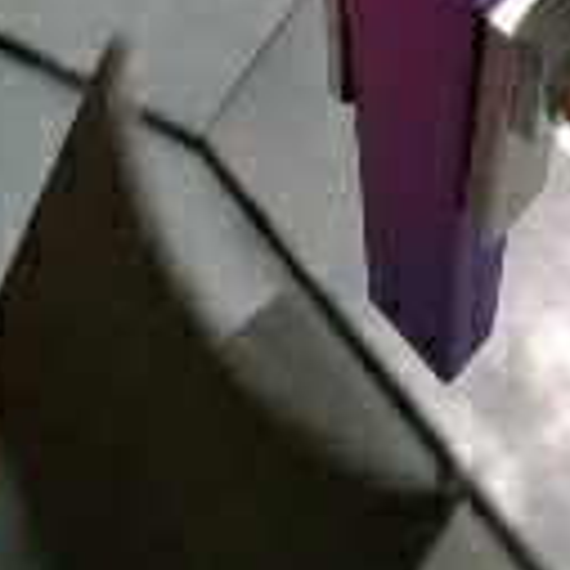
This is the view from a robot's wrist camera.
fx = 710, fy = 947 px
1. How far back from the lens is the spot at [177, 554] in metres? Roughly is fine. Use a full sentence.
The distance between the camera and the spot at [177, 554] comes out to 0.14 m.
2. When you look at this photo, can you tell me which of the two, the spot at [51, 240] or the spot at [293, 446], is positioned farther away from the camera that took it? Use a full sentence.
As for the spot at [51, 240] and the spot at [293, 446], the farther away is the spot at [51, 240].
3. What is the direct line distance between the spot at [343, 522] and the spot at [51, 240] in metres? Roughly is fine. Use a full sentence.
The spot at [343, 522] and the spot at [51, 240] sit about 0.10 m from each other.
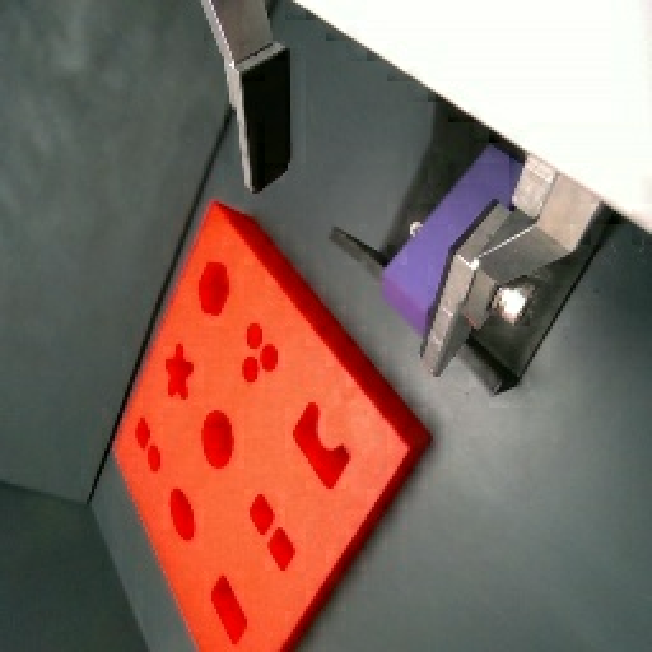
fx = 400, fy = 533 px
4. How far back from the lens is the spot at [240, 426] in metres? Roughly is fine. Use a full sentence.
The distance between the camera and the spot at [240, 426] comes out to 0.32 m.
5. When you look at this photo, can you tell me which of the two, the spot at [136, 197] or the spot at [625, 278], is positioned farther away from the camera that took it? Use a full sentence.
As for the spot at [136, 197] and the spot at [625, 278], the farther away is the spot at [136, 197].
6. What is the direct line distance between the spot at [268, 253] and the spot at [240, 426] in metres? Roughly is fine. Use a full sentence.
The spot at [268, 253] and the spot at [240, 426] sit about 0.11 m from each other.
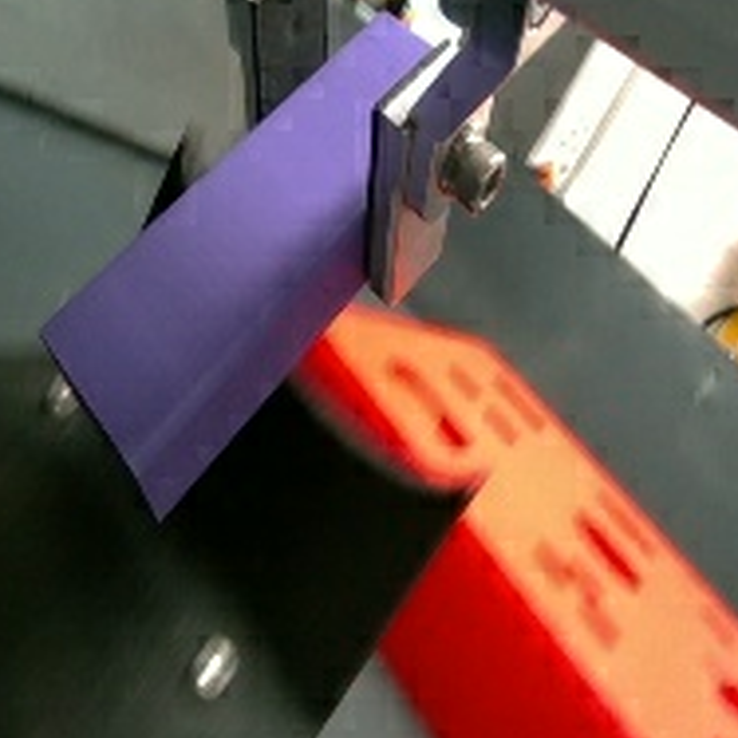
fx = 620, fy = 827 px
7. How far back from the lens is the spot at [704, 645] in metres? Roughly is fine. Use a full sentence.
The distance between the camera and the spot at [704, 645] comes out to 0.29 m.
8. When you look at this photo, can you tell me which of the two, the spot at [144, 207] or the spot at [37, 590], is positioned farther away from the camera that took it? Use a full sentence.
As for the spot at [144, 207] and the spot at [37, 590], the farther away is the spot at [144, 207].
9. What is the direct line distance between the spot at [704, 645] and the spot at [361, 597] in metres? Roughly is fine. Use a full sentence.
The spot at [704, 645] and the spot at [361, 597] sit about 0.21 m from each other.
